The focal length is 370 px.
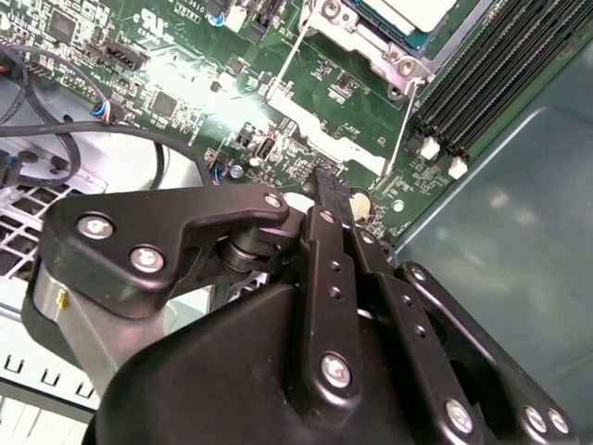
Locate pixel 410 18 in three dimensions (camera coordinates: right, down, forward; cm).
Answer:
(5.3, -9.3, 16.7)

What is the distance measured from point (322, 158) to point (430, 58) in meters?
0.075

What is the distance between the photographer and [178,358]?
5.8 centimetres

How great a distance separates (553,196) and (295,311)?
13.8cm

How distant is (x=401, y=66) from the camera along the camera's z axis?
7.03 inches

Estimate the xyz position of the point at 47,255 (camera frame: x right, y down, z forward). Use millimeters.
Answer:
(-46, 6, 67)

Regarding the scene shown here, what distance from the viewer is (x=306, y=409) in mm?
59

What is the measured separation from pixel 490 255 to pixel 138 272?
160 millimetres

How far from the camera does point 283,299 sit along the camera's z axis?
0.274 ft

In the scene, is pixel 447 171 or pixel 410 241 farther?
pixel 410 241

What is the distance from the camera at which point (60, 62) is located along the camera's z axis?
0.619 ft

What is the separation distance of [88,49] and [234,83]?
76mm

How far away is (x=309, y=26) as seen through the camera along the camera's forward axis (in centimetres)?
17.6

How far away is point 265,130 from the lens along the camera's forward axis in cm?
20.6

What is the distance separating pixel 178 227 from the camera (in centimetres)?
8.3

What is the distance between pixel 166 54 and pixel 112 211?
14.0cm

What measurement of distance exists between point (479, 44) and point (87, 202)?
18.7 centimetres

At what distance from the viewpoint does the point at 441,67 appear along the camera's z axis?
0.184 metres

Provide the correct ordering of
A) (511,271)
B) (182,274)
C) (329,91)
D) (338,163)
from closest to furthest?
(182,274) → (511,271) → (329,91) → (338,163)

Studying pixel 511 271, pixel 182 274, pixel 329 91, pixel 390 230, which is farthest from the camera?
pixel 390 230

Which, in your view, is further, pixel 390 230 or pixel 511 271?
pixel 390 230

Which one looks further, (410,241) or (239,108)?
(410,241)

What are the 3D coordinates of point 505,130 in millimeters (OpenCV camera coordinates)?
(115, -50, 200)
